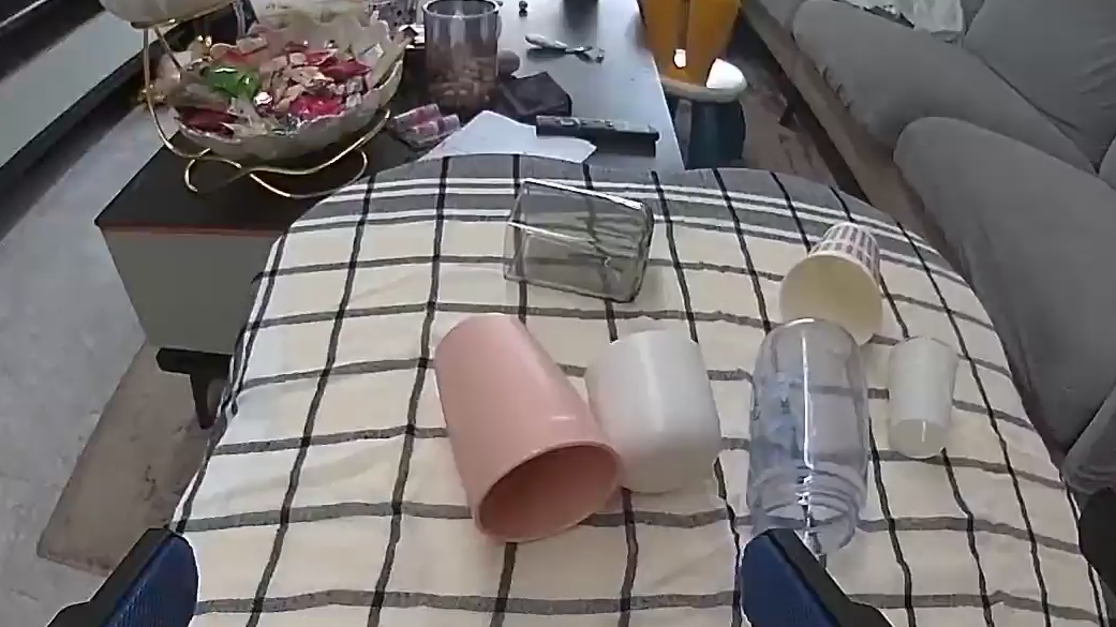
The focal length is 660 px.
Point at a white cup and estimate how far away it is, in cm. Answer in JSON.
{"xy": [651, 400], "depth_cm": 32.1}
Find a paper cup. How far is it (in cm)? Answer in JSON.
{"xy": [836, 280], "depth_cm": 38.5}
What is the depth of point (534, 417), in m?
0.296
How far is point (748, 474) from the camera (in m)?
0.322
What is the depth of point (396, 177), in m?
0.561
